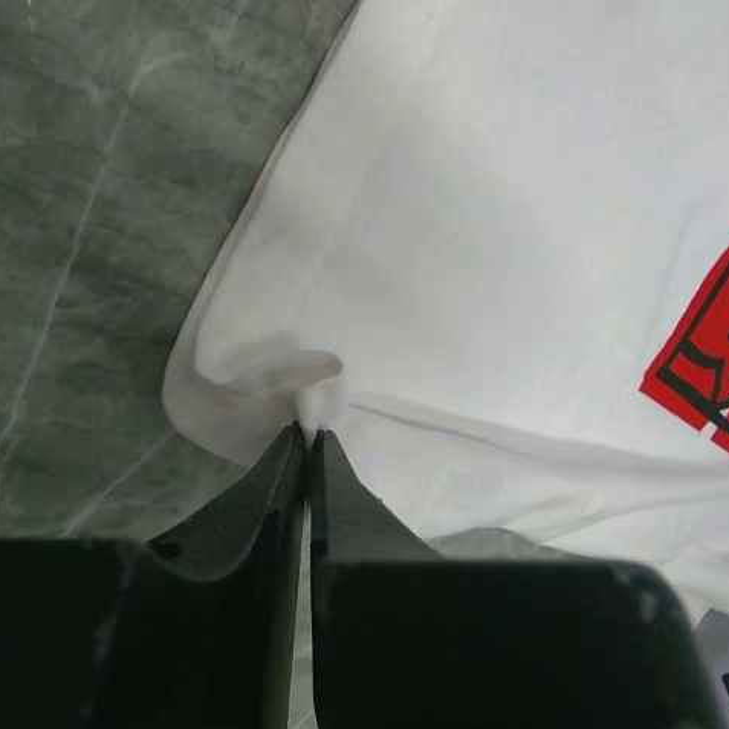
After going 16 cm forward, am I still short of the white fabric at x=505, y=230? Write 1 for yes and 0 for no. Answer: 0
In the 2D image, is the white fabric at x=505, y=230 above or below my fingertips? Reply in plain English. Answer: In the 2D image, the white fabric at x=505, y=230 is above the fingertips.
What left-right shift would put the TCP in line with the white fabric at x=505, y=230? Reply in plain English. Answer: For the fingers to line up with the white fabric at x=505, y=230, the hand should shift 0.061 m right.
